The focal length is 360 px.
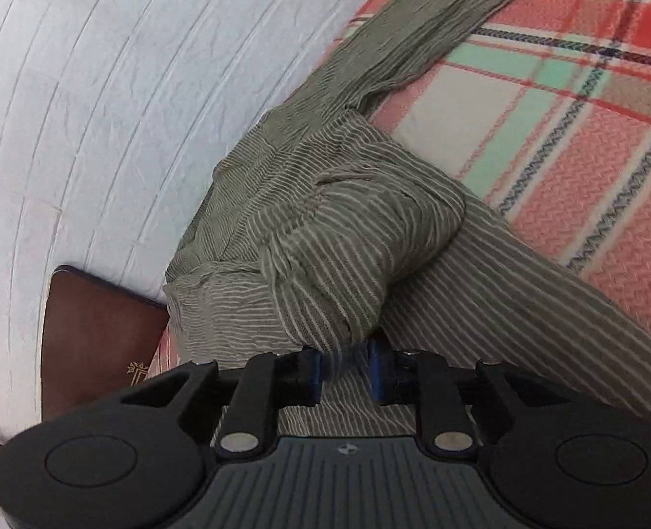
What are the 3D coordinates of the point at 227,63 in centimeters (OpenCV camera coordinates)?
(-14.0, -27.8, 44.4)

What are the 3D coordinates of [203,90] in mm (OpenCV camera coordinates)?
(-176, -243, 458)

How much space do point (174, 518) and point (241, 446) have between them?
0.75 inches

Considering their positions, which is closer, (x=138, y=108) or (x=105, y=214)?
(x=138, y=108)

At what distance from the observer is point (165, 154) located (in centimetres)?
49.6

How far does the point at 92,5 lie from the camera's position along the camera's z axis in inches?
13.07

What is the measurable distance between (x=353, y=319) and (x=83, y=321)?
2.225 feet

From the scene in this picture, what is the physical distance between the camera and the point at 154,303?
0.629m

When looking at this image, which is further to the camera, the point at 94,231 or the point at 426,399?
the point at 94,231

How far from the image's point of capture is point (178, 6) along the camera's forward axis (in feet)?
1.232

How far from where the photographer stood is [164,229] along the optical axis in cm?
56.3

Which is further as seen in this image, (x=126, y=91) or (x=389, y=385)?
(x=126, y=91)

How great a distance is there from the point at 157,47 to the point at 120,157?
17.3 cm

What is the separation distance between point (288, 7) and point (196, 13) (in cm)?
12.9

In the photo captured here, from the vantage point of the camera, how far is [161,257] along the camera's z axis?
58.9cm

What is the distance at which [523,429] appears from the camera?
0.184ft

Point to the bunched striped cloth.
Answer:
(328, 245)

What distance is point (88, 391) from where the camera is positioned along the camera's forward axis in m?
0.707
